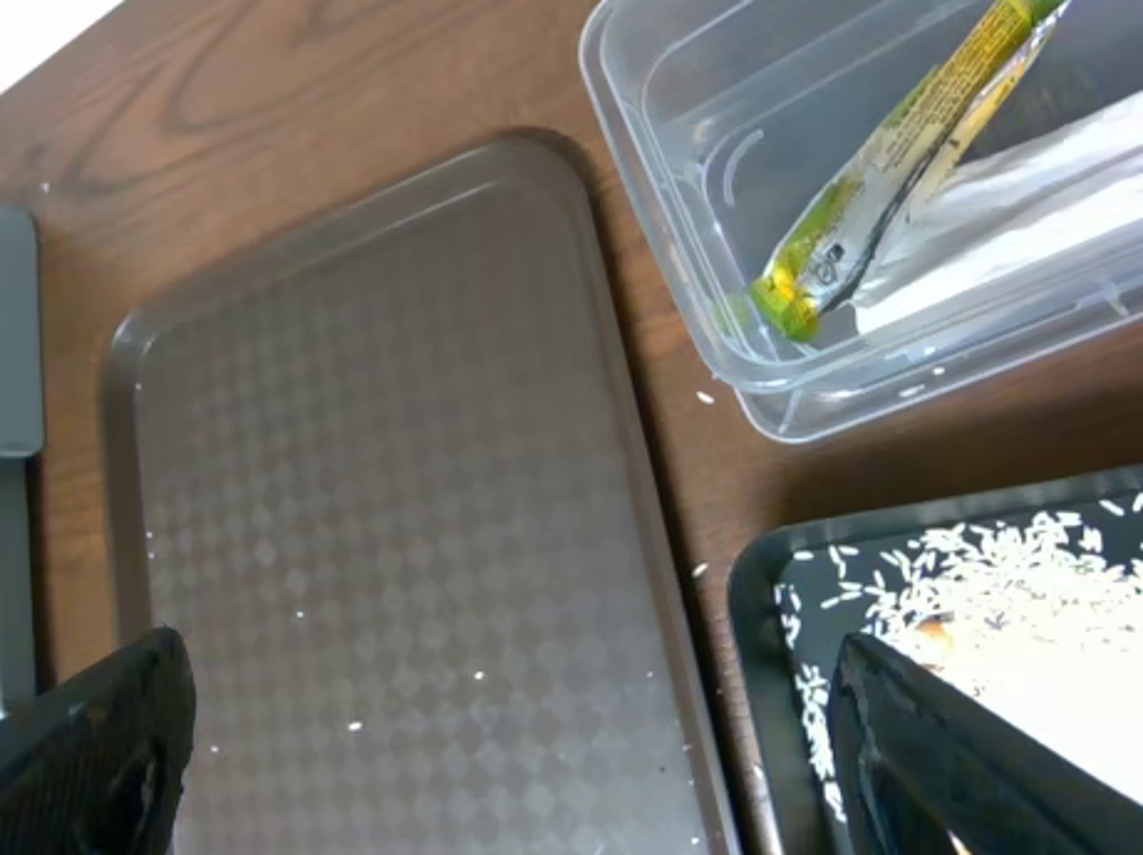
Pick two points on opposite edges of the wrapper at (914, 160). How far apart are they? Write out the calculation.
Physical size ≈ 2.6 cm
Endpoints: (875, 128), (939, 180)
Apparent size = √((939 − 875)² + (180 − 128)²) = 82 px
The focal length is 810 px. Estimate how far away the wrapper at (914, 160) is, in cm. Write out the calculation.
Depth = focal length × physical size / apparent size = 810 × 2.6 / 82 = 25.7 cm
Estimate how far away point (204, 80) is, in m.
0.462
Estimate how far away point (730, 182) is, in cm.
31.0
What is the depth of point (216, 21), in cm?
46.4
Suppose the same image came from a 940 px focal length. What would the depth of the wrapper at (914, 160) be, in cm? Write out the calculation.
Depth = focal length × physical size / apparent size = 940 × 2.6 / 82 = 29.8 cm
